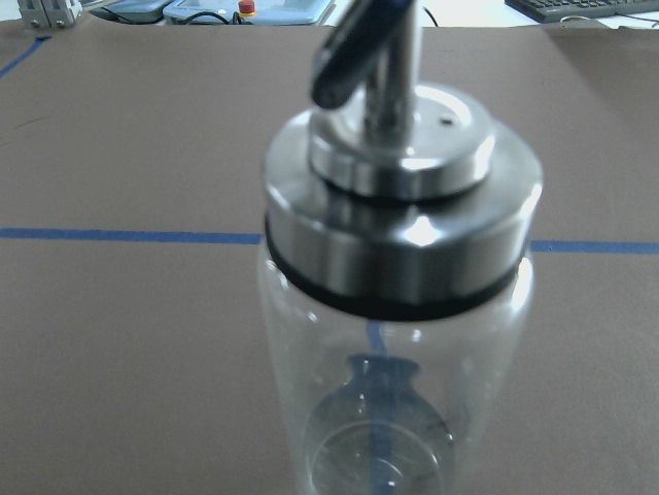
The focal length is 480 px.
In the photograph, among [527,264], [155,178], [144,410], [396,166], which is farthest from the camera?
[155,178]

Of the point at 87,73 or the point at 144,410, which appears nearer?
the point at 144,410

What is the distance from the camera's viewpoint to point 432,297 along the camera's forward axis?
8.5cm

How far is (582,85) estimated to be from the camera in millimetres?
483

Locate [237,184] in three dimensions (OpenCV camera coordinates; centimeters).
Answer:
(-7.1, -4.7, 36.4)

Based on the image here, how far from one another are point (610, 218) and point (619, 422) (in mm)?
160

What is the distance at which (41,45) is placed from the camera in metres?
0.566

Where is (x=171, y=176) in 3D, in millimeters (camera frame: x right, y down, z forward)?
(-124, -54, 371)

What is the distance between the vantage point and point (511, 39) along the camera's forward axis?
1.876 ft

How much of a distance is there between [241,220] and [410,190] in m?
0.265

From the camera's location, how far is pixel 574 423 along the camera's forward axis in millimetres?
223

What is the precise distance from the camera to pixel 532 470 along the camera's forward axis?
0.208m

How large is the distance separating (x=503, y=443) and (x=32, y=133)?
44.2 cm

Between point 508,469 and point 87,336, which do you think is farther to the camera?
point 87,336

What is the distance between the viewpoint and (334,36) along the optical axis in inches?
2.88

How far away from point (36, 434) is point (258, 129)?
0.945 ft

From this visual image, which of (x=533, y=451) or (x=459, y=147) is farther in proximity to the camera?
(x=533, y=451)

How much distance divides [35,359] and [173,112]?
269 millimetres

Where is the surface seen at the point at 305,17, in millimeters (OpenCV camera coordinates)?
(-45, -407, 848)

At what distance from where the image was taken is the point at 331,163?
8.2 centimetres

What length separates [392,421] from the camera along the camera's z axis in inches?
5.84

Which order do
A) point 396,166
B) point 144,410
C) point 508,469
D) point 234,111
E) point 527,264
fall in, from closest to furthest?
point 396,166
point 508,469
point 144,410
point 527,264
point 234,111
